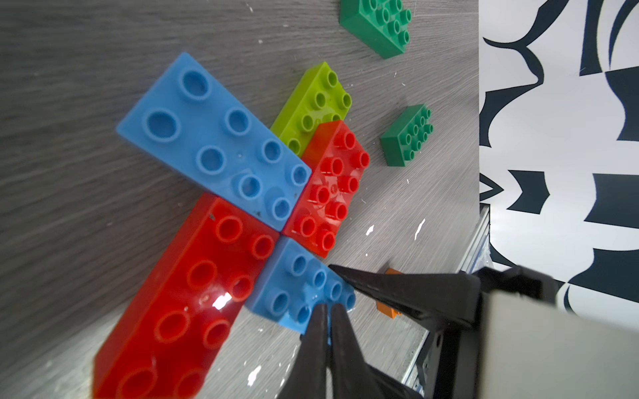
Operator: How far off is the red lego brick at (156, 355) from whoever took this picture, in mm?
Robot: about 67 mm
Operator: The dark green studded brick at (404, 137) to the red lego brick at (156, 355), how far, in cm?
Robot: about 20.7 cm
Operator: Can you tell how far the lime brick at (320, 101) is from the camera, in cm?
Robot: about 12.2 cm
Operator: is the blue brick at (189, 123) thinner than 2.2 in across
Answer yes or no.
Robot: yes
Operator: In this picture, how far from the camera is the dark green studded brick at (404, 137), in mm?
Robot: about 205 mm
